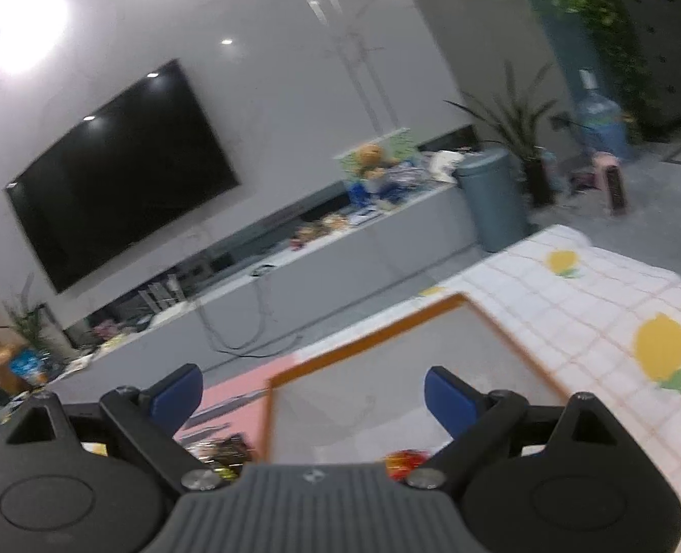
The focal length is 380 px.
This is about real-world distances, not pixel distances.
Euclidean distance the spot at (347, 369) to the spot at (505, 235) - 1.31 meters.
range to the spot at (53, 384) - 1.57 meters.
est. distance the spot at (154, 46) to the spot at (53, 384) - 1.83 meters.
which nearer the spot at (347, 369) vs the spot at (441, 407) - The spot at (441, 407).
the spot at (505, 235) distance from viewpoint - 1.46 meters.
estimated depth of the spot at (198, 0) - 1.37 meters.
